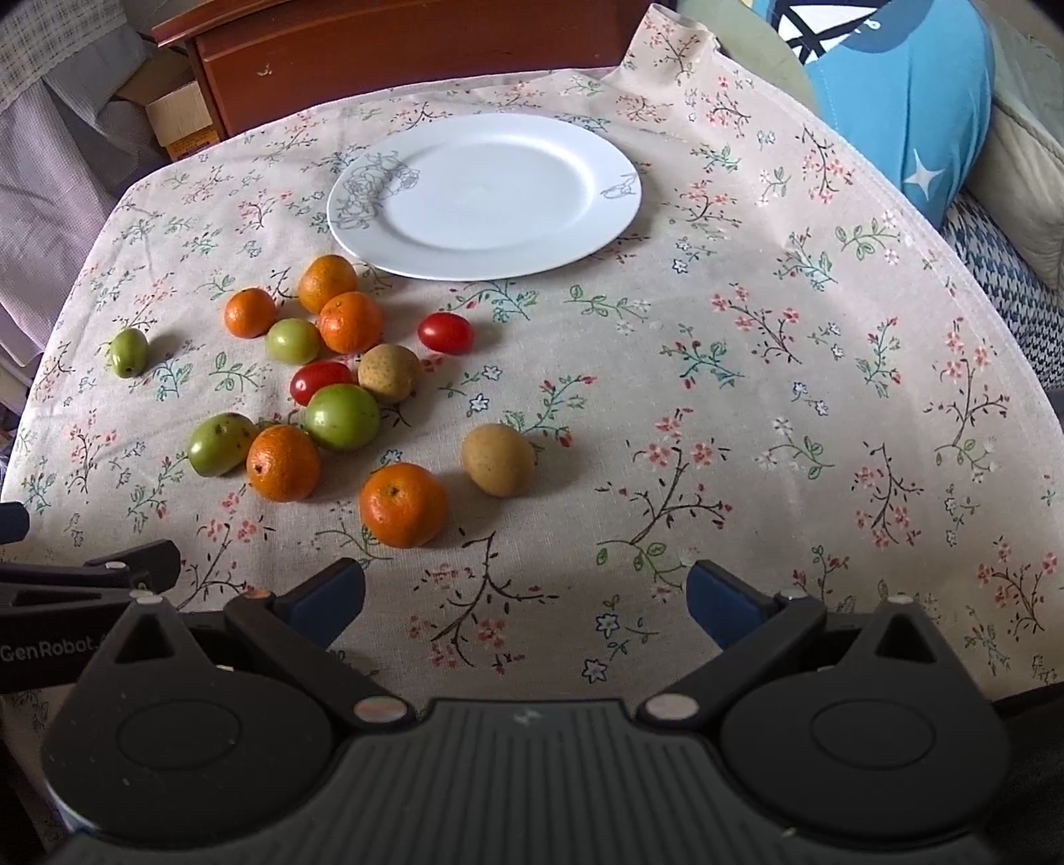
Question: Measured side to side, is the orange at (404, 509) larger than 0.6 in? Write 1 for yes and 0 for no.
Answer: 1

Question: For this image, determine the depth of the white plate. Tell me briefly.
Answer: Depth: 12 in.

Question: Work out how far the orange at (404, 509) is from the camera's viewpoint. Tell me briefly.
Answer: I'd say 7 in.

